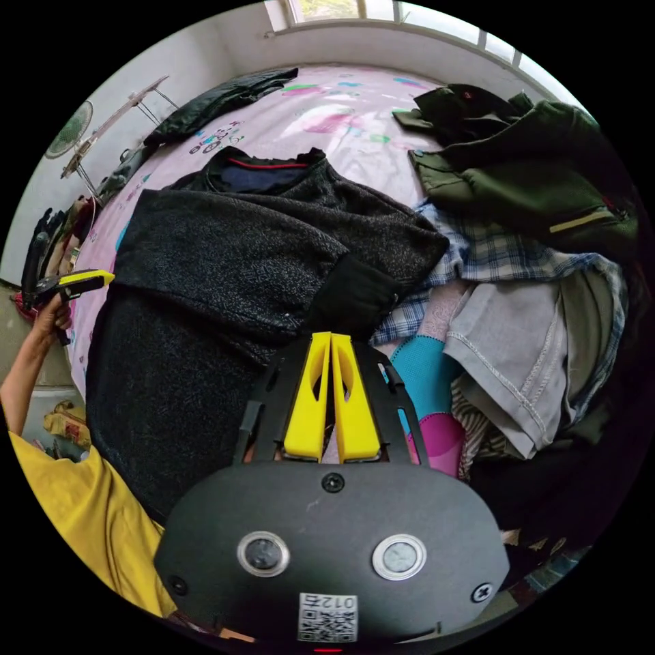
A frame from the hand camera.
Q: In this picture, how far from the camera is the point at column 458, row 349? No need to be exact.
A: I'd say 17 centimetres.
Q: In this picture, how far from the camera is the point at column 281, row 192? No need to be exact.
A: I'd say 23 centimetres.
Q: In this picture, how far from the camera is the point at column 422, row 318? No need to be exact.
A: I'd say 21 centimetres.
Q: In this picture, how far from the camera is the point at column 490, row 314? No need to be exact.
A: I'd say 17 centimetres.
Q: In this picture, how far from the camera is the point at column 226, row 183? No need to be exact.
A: I'd say 25 centimetres.
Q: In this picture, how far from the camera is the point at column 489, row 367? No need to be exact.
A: I'd say 15 centimetres.
